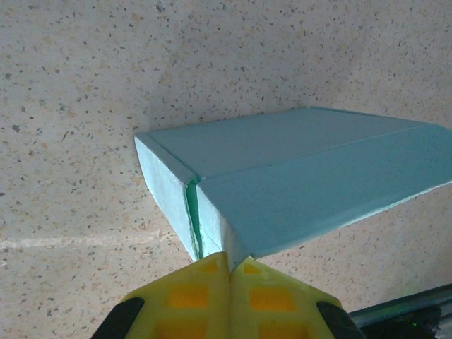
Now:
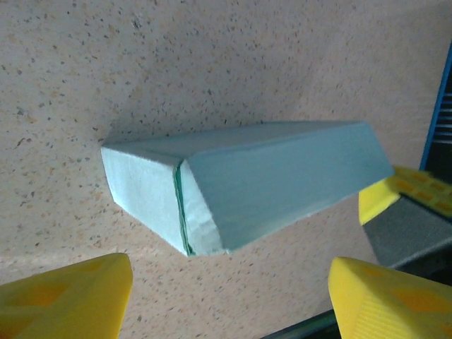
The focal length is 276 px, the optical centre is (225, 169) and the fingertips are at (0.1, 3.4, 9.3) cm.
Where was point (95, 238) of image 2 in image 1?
[139, 221]
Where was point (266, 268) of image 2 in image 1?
[319, 251]
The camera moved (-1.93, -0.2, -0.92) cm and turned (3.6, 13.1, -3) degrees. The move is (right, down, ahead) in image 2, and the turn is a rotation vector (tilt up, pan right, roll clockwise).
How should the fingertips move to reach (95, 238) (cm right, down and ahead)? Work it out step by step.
Same point in image 1: (139, 221)
Lens distortion: small
Without the rotation = (139, 221) rotated by (-3.6, -13.1, 3) degrees = (58, 239)
Shift in x = 58 − 95 = -37 px
Pixels from centre = 58 − 225 = -167 px
Depth = (focal length × move right − pixels from centre × move ahead) ÷ shift = (276 × (-1.93) − (-167) × (-0.92)) ÷ (-37) = (-532.68 − 153.64) ÷ (-37) = -686.32 ÷ (-37) = 18.5 cm
Right of the camera = (x − centre x) × depth ÷ focal length = (95 − 225) × 18.5 ÷ 276 = -8.7 cm
Down from the camera = (y − centre y) × depth ÷ focal length = (238 − 169) × 18.5 ÷ 276 = 4.6 cm
Offset = (right, down, depth) − fingertips = (-8.7, 4.6, 18.5) − (0.1, 3.4, 9.3) = (-8.8, 1.2, 9.2) cm
Would the fingertips close on that exact spot? no
